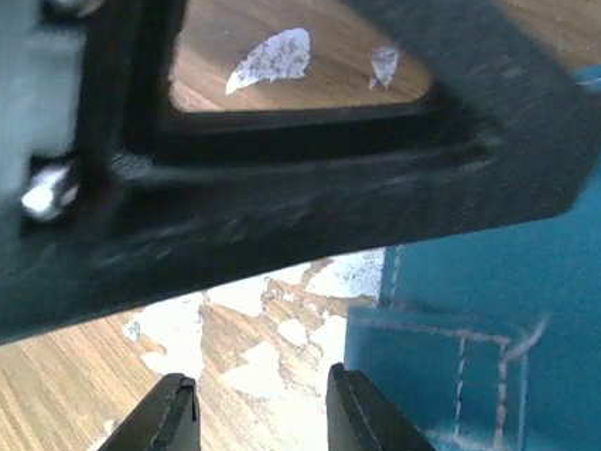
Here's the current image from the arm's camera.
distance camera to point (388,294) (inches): 4.9
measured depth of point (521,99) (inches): 2.5
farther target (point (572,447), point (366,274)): point (366,274)
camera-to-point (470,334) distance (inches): 4.5
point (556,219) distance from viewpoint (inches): 4.2
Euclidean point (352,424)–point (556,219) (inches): 2.2
